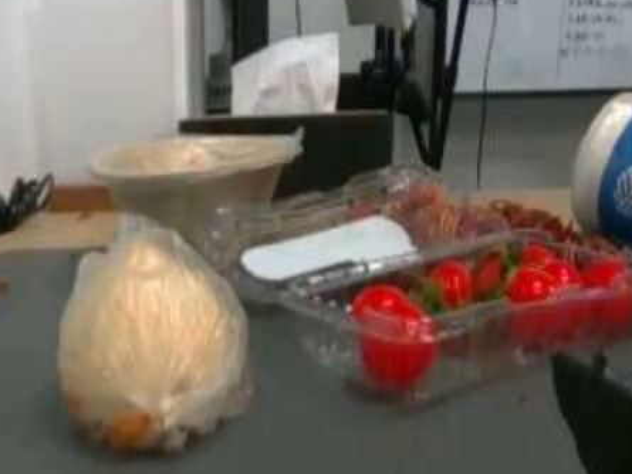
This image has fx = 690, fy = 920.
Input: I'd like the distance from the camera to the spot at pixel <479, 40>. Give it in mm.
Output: 2670 mm
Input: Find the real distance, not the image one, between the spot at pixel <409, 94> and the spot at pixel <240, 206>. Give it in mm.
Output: 1770 mm
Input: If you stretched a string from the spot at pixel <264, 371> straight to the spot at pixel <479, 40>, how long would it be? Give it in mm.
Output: 2463 mm
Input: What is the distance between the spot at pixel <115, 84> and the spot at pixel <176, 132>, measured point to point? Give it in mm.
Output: 80 mm
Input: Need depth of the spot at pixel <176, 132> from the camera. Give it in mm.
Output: 801 mm
